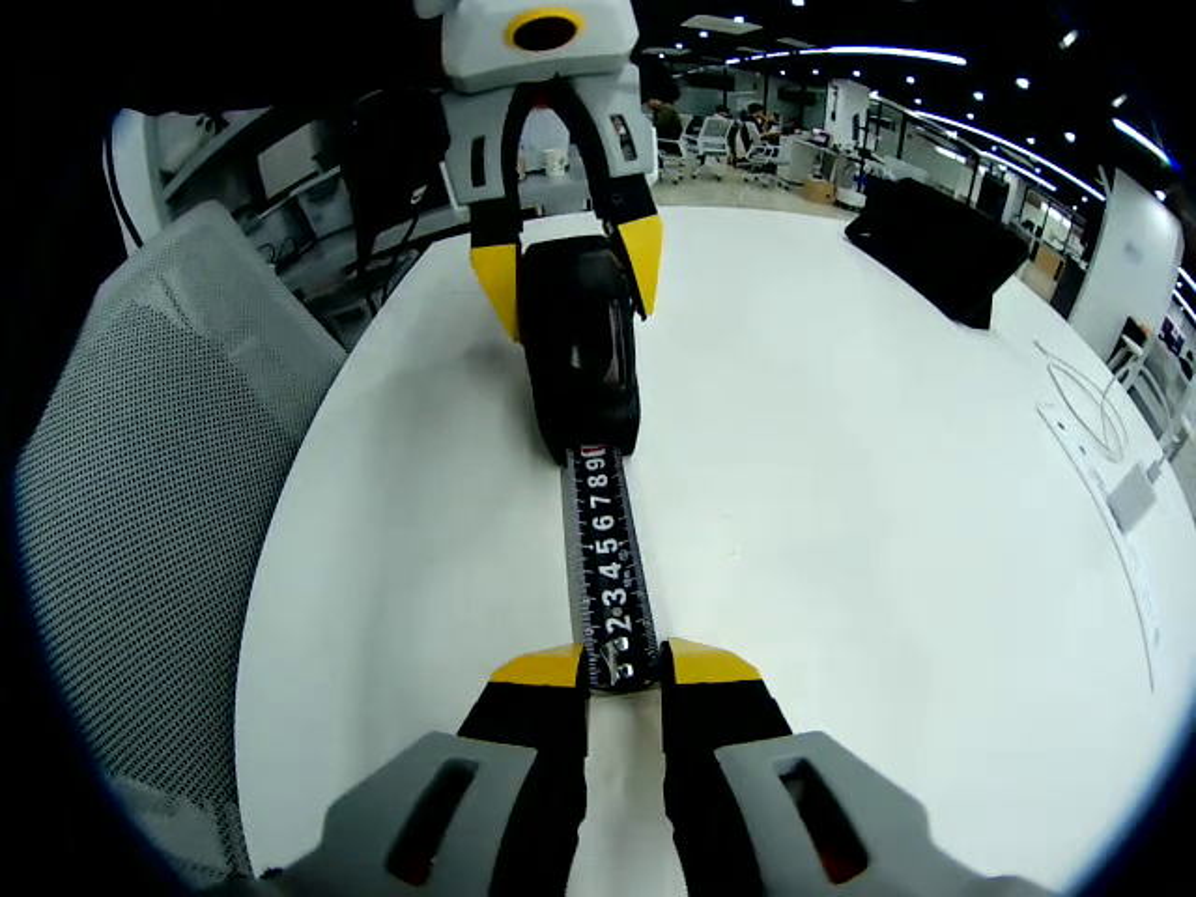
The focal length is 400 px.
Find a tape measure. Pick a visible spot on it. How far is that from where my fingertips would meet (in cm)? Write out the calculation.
Where the fingertips would meet: pixel (625, 640), depth ≈ 12.5 cm
Tape measure: pixel (612, 608), depth ≈ 12.6 cm
Forward = object depth - fingertip depth = 12.6 - 12.5 = 0.1 cm
Right of the fingertips ≈ -0.5 cm
Down from the fingertips ≈ -1.2 cm
Straight-line distance = √(forward² + right² + down²) = √(0.1² + (-0.5)² + (-1.2)²) = 1.3 cm
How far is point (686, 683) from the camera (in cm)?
8.0
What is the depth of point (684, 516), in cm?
16.1
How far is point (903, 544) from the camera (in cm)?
14.2
